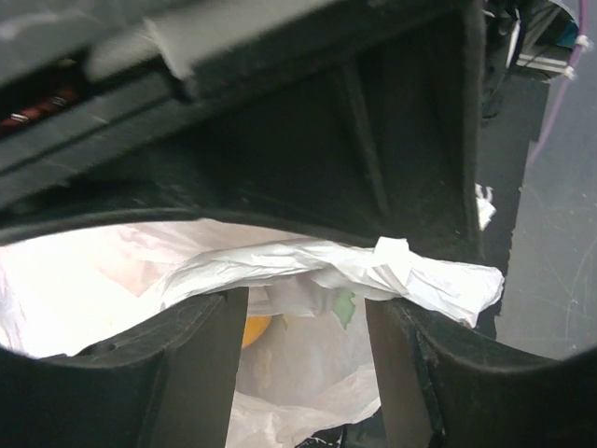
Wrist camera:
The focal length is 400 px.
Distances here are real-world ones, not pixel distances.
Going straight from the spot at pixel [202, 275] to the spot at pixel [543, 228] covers 37.8 cm.
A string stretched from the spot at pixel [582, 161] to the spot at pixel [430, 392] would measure 42.5 cm.
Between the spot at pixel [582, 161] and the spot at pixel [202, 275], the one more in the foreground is the spot at pixel [202, 275].
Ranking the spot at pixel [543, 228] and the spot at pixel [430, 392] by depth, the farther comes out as the spot at pixel [543, 228].
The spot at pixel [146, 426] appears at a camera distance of 6.2 cm.
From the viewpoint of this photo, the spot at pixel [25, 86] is 5.6 cm away.
